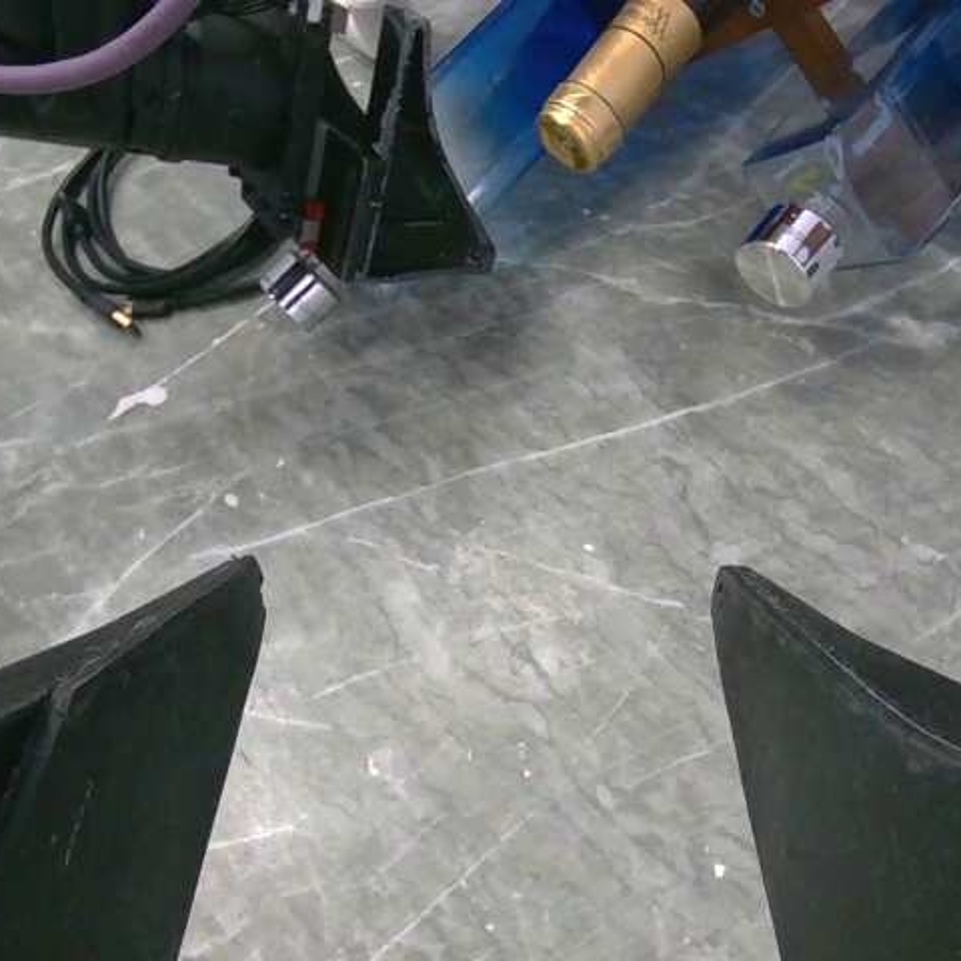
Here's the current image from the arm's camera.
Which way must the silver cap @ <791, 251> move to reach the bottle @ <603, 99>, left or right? left
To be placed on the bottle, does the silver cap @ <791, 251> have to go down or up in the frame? up
